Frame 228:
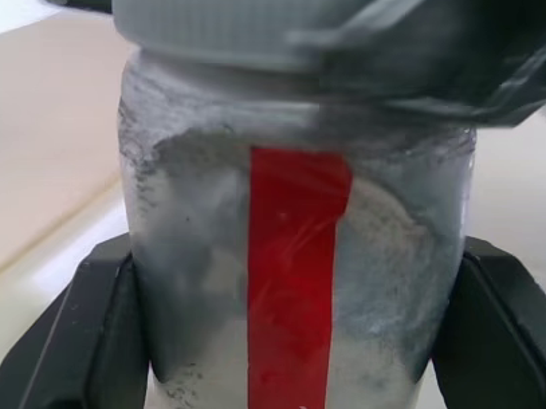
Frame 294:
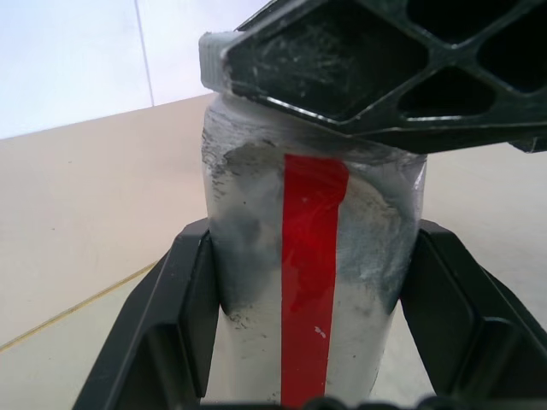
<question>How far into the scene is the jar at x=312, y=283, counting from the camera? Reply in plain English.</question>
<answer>Maybe 7.3 cm.</answer>
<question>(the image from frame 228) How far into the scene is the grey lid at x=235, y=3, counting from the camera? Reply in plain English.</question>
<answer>5.7 cm, roughly.</answer>
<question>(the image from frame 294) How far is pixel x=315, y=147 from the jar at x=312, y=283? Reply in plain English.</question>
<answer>Roughly 3.0 cm.</answer>
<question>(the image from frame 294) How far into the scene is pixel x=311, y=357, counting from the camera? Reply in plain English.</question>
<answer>That's 8.2 cm.</answer>
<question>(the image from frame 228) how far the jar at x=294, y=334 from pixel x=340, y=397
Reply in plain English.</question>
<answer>Roughly 1.5 cm.</answer>
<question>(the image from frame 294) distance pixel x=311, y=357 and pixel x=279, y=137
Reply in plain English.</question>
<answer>5.4 cm</answer>
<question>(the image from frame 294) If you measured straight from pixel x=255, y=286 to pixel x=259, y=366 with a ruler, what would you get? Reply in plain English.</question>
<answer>Somewhere around 2.6 cm.</answer>
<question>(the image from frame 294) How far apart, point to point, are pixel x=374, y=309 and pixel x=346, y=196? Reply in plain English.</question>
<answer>About 3.2 cm.</answer>
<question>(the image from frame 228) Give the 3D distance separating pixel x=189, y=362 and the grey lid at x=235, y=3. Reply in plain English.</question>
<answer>It comes to 5.2 cm.</answer>
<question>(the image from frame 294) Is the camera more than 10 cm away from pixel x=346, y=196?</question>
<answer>no</answer>
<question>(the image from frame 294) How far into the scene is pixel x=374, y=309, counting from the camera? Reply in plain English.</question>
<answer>Roughly 8.0 cm from the viewpoint.</answer>
